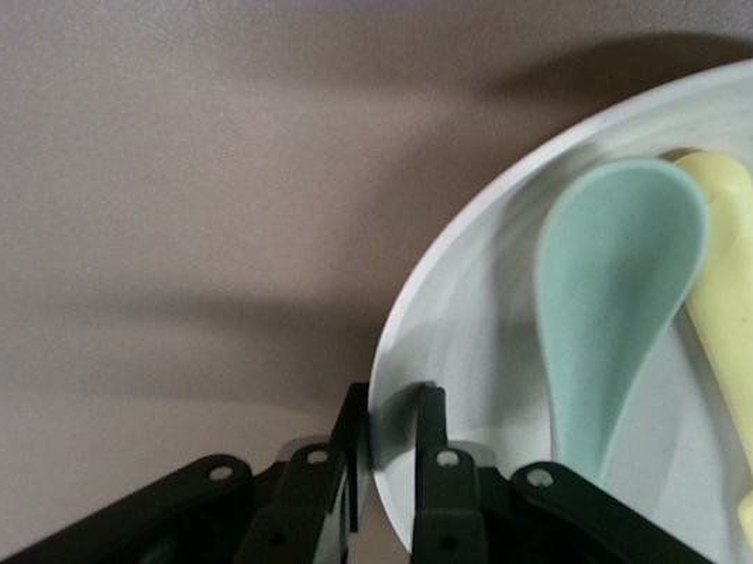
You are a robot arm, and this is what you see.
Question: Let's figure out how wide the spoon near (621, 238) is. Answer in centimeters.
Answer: 3.5 centimeters

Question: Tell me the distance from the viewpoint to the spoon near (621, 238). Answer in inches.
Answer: 5.2 inches

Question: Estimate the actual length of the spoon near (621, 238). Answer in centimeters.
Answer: 6.7 centimeters

